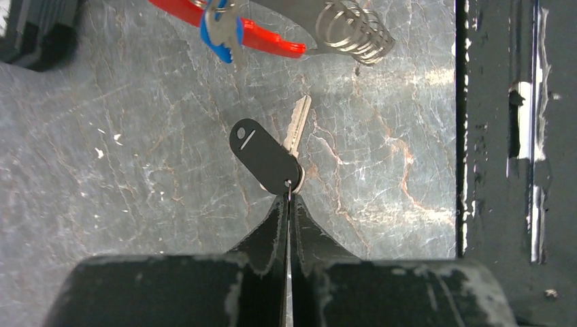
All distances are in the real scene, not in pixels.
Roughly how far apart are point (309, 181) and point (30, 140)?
0.29 metres

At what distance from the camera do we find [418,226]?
0.28 meters

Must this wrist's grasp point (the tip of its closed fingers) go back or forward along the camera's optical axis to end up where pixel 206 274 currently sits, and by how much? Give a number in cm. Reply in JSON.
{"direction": "back", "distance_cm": 11.7}

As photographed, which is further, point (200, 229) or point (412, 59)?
point (200, 229)

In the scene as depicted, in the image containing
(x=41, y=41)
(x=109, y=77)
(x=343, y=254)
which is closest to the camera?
(x=343, y=254)

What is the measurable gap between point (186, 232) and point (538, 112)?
1.152ft

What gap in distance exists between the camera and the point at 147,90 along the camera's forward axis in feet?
0.95

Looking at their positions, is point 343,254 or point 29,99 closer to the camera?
point 343,254

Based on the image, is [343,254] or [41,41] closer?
[343,254]

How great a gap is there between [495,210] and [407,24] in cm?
19.2

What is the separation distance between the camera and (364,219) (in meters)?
0.28

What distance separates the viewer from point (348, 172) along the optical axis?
0.28 metres

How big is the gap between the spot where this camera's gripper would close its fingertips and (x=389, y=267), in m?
0.12

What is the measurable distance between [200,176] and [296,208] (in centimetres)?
19.2

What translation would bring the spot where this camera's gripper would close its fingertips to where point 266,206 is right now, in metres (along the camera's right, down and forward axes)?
(-0.024, 0.022, 0.139)

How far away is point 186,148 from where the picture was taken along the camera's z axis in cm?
29.0

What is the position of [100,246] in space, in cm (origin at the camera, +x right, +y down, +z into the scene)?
(-19.9, 8.5, 30.1)

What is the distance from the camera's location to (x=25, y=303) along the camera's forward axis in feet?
1.01

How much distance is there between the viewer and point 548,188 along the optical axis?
0.877 feet

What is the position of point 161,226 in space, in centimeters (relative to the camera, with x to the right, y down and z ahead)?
(-13.3, 6.2, 29.6)

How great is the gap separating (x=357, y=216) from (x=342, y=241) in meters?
0.03

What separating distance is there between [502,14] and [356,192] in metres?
0.21

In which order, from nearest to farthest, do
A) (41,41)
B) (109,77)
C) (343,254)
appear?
(343,254)
(41,41)
(109,77)

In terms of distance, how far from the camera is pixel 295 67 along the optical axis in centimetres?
27.9

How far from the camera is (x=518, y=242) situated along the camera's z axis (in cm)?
27.3

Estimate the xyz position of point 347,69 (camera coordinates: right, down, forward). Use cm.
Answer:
(5.1, -8.9, 27.6)

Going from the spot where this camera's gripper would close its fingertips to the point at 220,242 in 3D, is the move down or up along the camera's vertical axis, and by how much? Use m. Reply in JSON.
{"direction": "down", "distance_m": 0.059}
